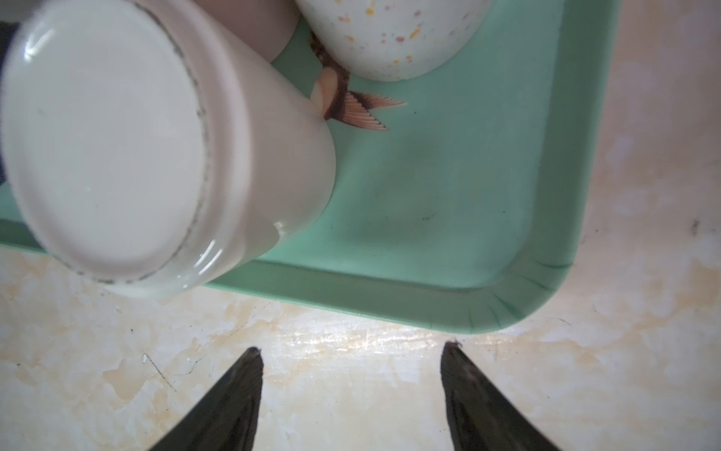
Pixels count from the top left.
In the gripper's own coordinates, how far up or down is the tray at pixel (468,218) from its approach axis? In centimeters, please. The up/down offset of the tray at pixel (468,218) from the tool axis, in gripper coordinates, is 3.0 cm up.
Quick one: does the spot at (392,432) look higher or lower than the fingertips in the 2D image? The spot at (392,432) is lower in the 2D image.
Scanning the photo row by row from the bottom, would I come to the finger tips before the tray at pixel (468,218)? Yes.
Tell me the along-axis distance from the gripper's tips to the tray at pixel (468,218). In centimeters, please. Measured along the approach axis, the fingertips are short of the tray at pixel (468,218) by 5.2 cm.
